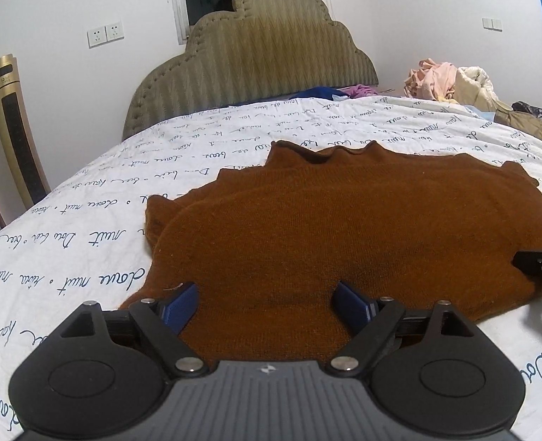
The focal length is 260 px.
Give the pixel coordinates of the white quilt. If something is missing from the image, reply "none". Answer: [94, 214]
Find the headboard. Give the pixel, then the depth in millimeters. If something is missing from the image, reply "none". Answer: [249, 58], 1215 mm
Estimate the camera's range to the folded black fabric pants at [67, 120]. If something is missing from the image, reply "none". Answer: none
